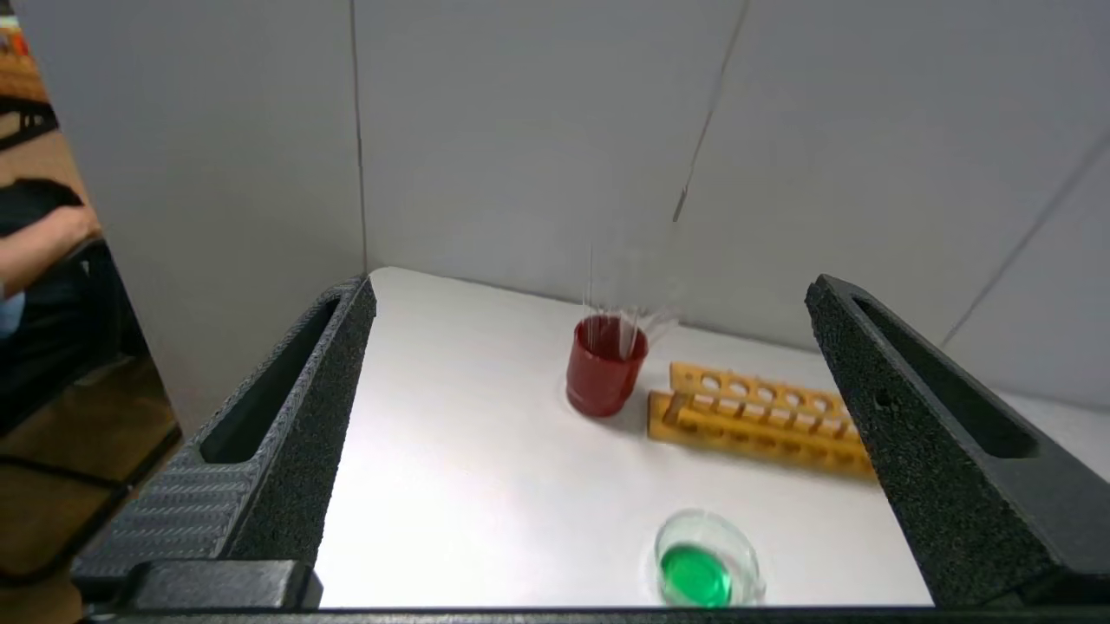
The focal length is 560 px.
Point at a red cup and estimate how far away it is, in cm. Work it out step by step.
Position in the image: (603, 375)
Opposite edges: (596, 417), (615, 316)
Size in the image = √((615 - 596)² + (417 - 316)²) = 103 px
Physical size ≈ 11.3 cm
Distance from the camera = focal length · physical size / size in the image = 560 · 11.3 / 103 = 61.4 cm
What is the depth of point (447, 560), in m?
0.47
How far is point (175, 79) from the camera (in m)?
0.68
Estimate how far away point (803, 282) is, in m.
0.72
